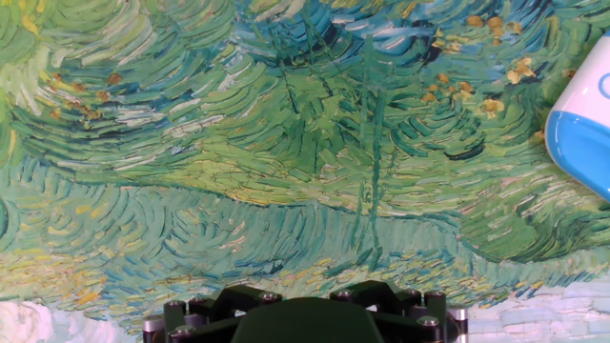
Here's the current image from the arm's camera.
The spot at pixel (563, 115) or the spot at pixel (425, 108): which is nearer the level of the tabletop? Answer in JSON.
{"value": "spot at pixel (425, 108)"}

